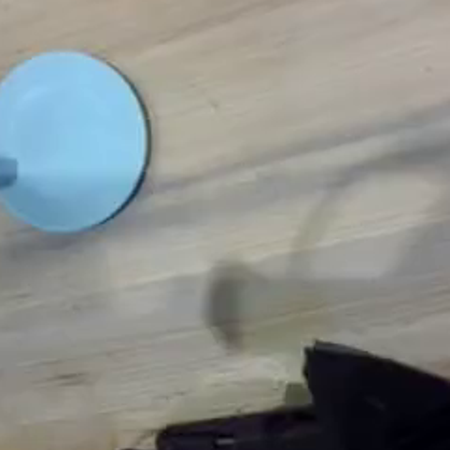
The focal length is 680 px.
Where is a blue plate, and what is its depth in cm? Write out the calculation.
Position in the image: (66, 139)
Opposite edges: (65, 53), (65, 232)
Size in pixels = 232 - 53 = 179 px
True size: about 11.4 cm
Distance from the camera = focal length * true size / size in pixels = 680 * 11.4 / 179 = 43.3 cm
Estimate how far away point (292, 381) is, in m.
0.434
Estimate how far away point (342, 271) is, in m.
0.417
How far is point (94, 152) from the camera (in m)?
0.440
